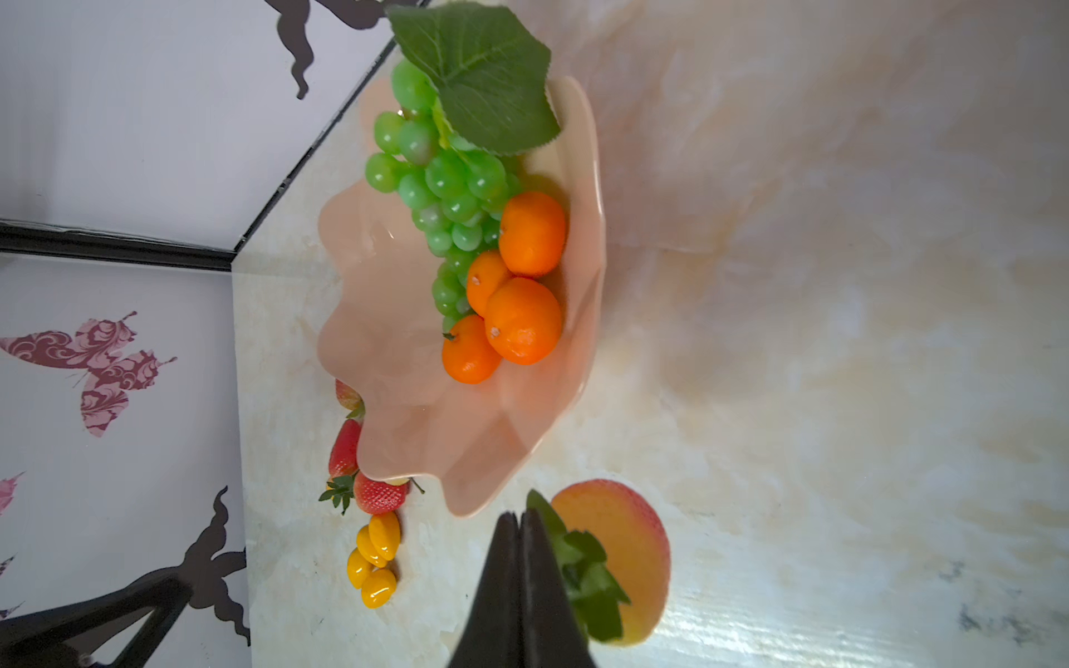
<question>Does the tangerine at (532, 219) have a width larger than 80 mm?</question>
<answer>nope</answer>
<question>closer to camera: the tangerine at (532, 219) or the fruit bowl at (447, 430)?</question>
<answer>the tangerine</answer>
